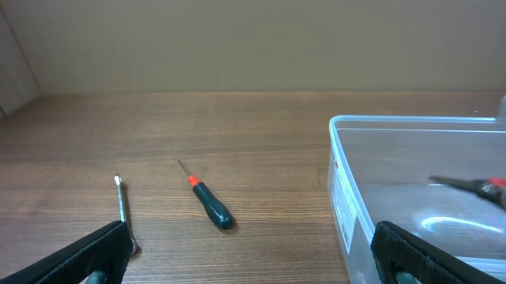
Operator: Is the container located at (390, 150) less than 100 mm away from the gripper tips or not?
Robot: No
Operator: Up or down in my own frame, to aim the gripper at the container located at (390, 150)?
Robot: Down
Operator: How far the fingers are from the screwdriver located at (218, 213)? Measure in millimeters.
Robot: 206 mm
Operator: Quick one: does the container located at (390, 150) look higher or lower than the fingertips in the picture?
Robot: Higher
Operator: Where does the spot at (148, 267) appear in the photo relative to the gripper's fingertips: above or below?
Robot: Below
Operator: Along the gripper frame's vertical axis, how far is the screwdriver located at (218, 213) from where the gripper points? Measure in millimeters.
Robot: Down 129 mm
